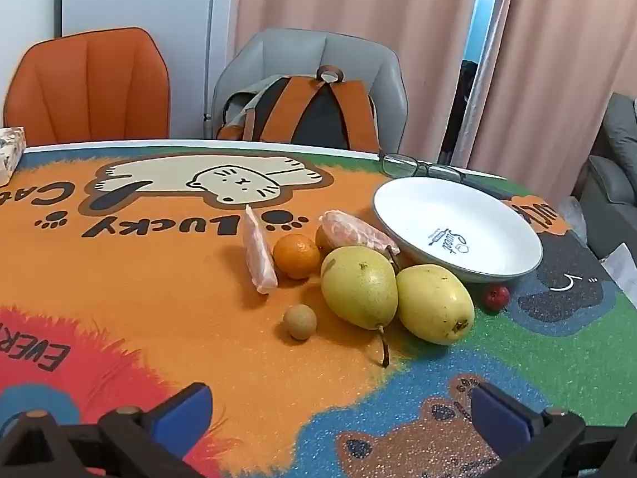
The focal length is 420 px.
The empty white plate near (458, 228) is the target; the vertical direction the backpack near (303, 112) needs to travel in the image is down.
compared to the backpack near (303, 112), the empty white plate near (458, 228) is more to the right in this shot.
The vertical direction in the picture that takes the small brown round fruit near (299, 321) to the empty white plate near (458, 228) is up.
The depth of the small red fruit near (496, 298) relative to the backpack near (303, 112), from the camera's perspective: closer.
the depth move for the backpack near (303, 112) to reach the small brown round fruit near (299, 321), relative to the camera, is closer
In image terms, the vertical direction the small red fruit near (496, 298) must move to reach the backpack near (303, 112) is up.
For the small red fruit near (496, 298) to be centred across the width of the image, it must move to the left.
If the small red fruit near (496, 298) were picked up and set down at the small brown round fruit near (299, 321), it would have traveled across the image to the left.
